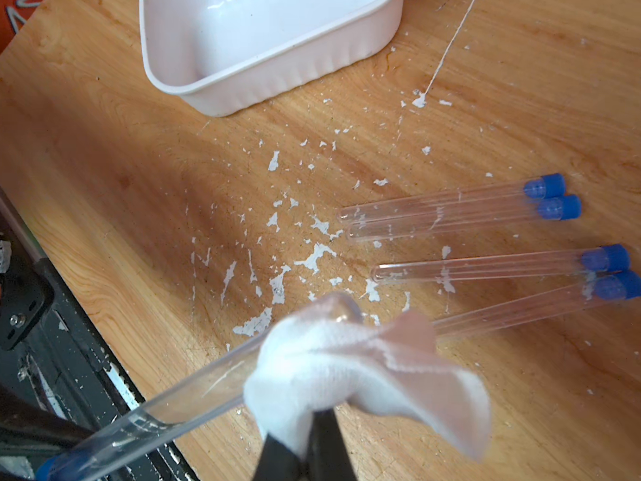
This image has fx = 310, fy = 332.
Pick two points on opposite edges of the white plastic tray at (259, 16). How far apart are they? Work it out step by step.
Real size ~ 24.0 cm
Opposite edges: (140, 29), (396, 29)
Apparent size = 396 - 140 = 256 px
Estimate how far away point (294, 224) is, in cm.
28.0
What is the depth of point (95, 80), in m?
0.401
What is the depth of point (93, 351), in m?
0.309
